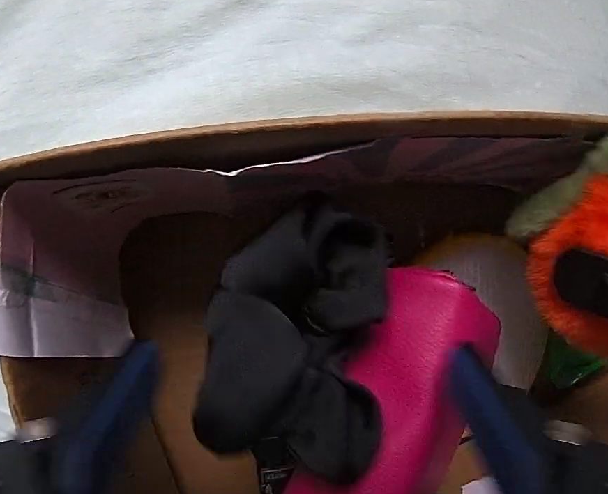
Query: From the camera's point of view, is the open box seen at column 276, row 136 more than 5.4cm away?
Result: yes
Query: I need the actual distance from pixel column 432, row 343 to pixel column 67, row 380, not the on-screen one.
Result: 11.9cm
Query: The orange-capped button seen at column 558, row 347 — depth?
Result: I can't find the orange-capped button in this picture.
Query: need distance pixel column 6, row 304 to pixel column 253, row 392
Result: 7.5cm
